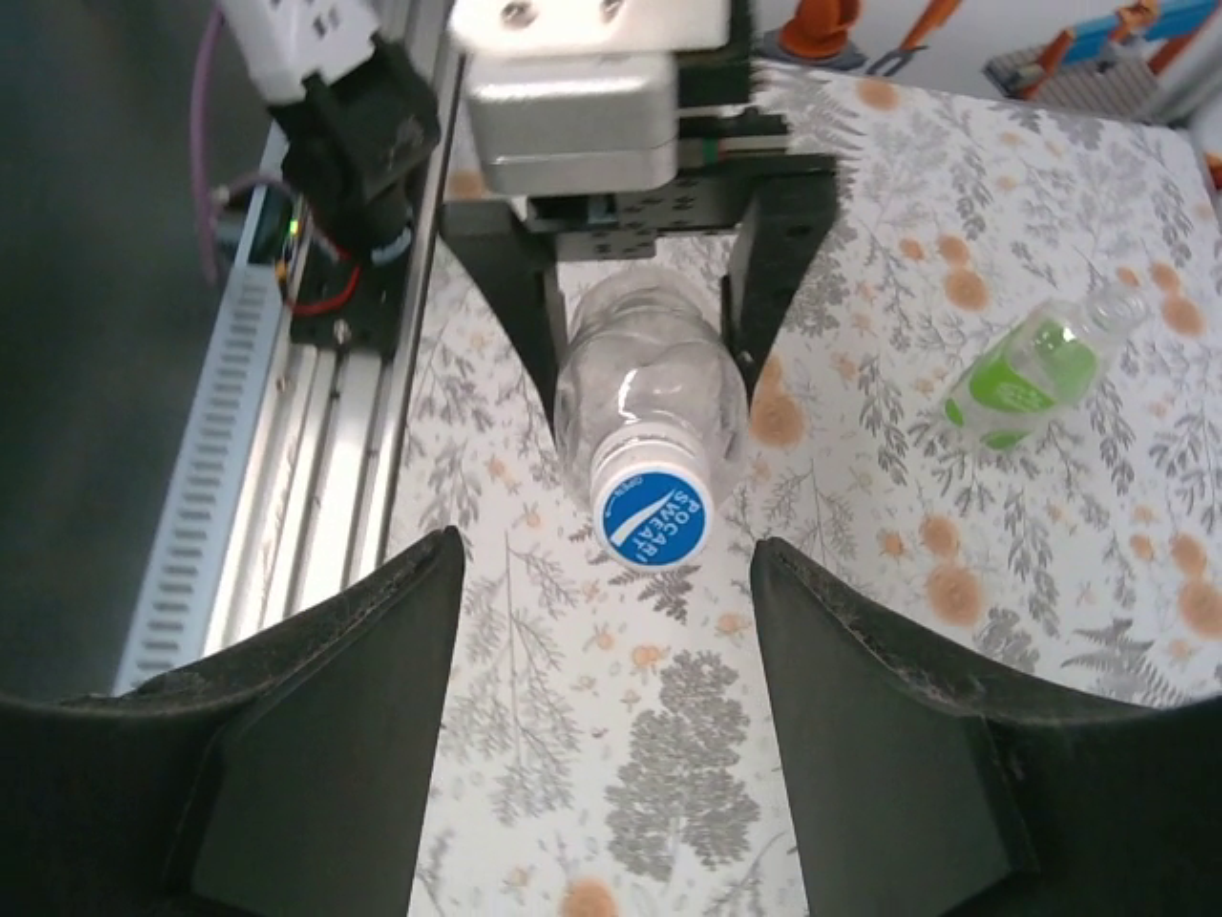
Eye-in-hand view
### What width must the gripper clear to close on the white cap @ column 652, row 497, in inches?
about 1.1 in

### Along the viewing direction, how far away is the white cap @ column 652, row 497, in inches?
about 6.9 in

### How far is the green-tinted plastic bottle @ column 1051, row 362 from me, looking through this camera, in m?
about 0.457 m

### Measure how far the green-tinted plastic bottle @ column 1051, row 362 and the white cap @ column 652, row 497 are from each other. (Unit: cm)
about 38.8 cm

